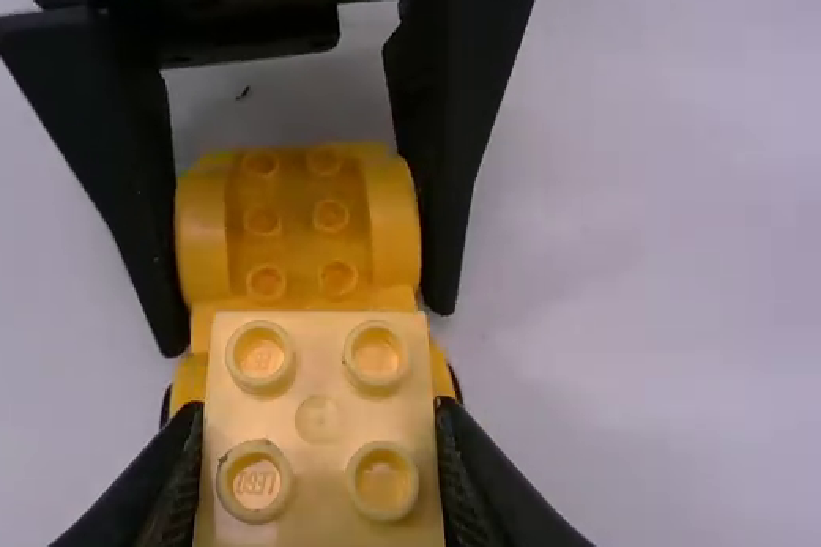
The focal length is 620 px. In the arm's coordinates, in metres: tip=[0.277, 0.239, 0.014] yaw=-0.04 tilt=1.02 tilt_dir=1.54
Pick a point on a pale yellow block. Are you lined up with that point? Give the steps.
Pale yellow block: pixel (317, 461)
Spot straight below the gripper: (323, 435)
Offset right in the image ≈ -0.001 m
Offset up in the image ≈ -0.006 m
Image right, in the arm's axes = (cos(yaw), sin(yaw)) = (cos(-0.04), sin(-0.04)) = (0.999, -0.040)
Image up, in the arm's axes = (-sin(yaw), cos(yaw)) = (0.040, 0.999)
Move = offset right × image right + offset up × image up = -0.001 × (0.999, -0.040) + (-0.006) × (0.040, 0.999) = (-0.001, -0.006) m
Target = tip + move = (0.277, 0.239) + (-0.001, -0.006) = (0.276, 0.233) m
Distance to move = √((-0.001)² + (-0.006)²) = 0.006 m
Lined up (within 0.02 m)? 0.006 < 0.02, so yes
